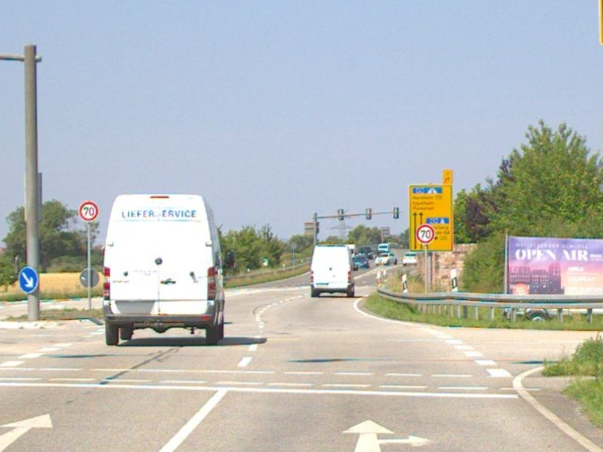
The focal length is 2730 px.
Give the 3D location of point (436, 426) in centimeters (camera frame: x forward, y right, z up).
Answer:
(2591, 129, -190)

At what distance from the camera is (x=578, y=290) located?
6527 centimetres

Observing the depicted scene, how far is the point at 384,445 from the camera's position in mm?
23449

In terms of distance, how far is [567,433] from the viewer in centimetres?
2530

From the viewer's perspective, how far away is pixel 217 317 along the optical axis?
46438 mm

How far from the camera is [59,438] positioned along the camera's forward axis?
77.8ft

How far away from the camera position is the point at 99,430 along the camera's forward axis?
25.0 metres

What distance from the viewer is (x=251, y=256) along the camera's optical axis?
50506mm

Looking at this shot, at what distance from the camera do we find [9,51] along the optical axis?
6312 cm

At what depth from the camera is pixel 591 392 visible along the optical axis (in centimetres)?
3137
